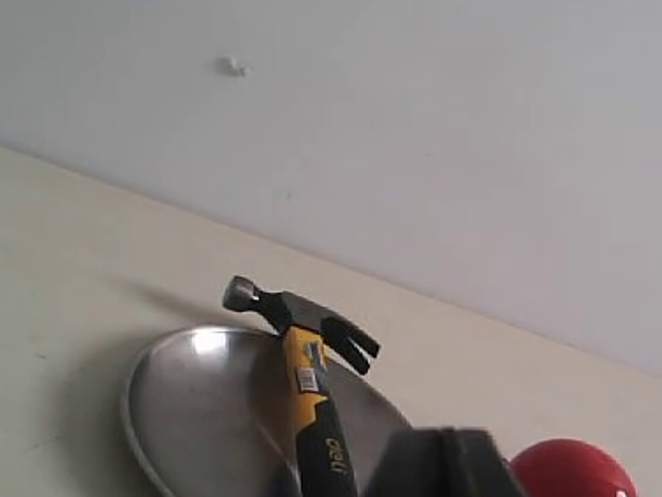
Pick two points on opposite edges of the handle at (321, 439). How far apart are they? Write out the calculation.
Real size: about 2.6 cm
Opposite edges: (297, 443), (344, 436)
Apparent size = sqrt((344 - 297)^2 + (443 - 436)^2) = 48 px
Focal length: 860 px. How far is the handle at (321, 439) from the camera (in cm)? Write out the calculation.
Distance = focal length * real size / apparent size = 860 * 2.6 / 48 = 46.6 cm
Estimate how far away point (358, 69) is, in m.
0.66
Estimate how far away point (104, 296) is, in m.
0.54
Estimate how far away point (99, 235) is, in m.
0.60
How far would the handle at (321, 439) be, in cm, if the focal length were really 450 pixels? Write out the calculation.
Distance = focal length * real size / apparent size = 450 * 2.6 / 48 = 24.4 cm
